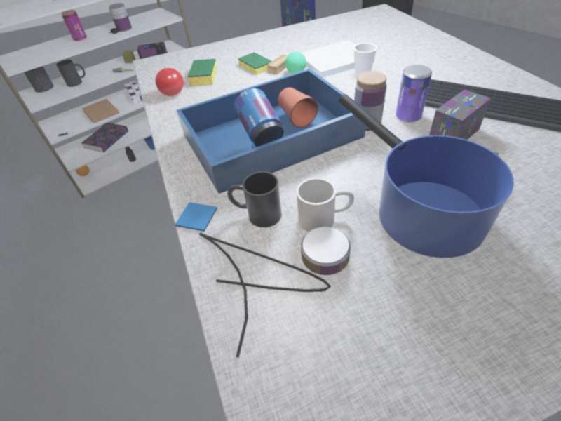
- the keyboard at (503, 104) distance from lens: 90.1 centimetres
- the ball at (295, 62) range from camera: 108.6 centimetres
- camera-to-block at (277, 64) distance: 113.3 centimetres
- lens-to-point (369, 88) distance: 81.3 centimetres
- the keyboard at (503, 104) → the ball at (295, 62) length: 57.2 centimetres
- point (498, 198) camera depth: 61.9 centimetres
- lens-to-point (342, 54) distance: 116.4 centimetres
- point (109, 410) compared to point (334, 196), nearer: point (334, 196)
